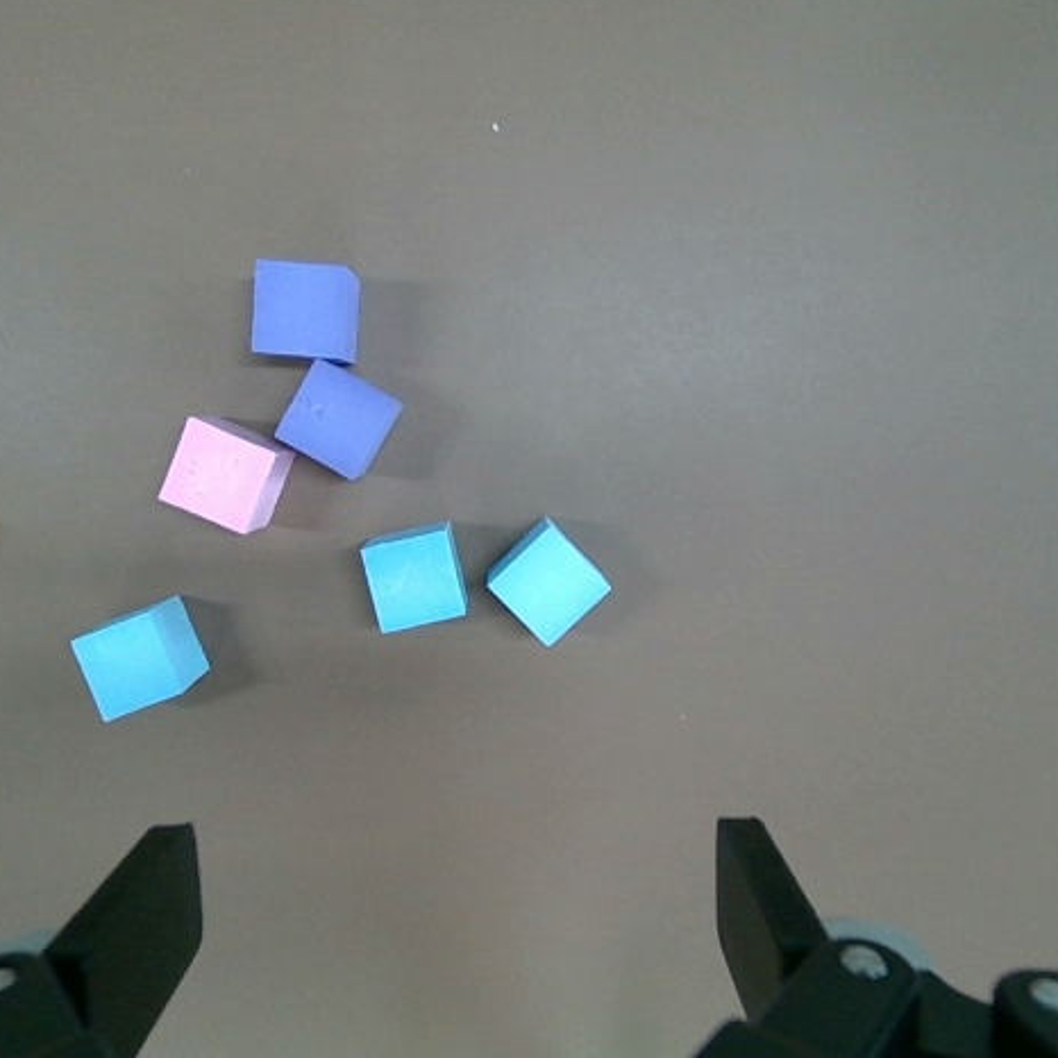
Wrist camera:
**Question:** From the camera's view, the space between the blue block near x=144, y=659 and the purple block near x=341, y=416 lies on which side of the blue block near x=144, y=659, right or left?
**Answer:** right

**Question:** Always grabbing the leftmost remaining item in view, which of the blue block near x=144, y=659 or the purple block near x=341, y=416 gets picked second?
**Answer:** the purple block

